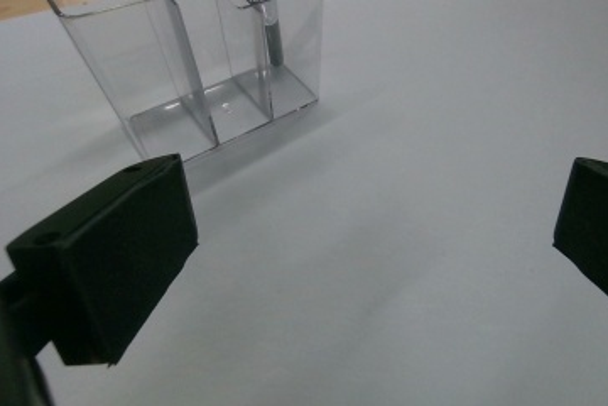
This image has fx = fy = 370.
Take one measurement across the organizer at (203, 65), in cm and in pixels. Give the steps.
Physical span ≈ 13.4 cm
Edges: (95, 79), (318, 79)
Span in the image = 318 − 95 = 223 px
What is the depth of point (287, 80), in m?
0.24
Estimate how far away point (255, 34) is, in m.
0.20
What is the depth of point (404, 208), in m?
0.23
